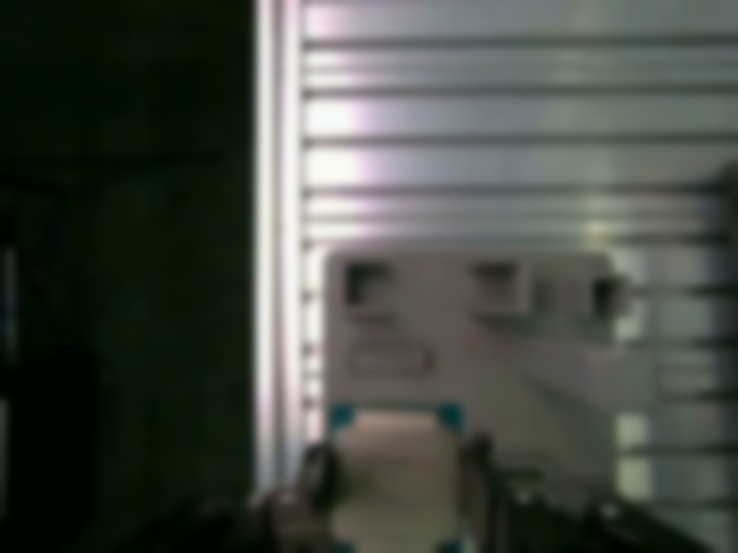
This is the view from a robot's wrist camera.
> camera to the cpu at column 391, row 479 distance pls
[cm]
15.1 cm
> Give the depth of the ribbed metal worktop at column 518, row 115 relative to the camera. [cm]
35.4 cm
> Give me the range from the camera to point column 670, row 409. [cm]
34.2 cm
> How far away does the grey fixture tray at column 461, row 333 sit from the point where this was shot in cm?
33.9 cm
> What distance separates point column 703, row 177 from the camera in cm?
35.0 cm
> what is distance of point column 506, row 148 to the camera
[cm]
35.3 cm
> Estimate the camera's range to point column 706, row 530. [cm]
33.7 cm
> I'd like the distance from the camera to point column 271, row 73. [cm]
35.7 cm
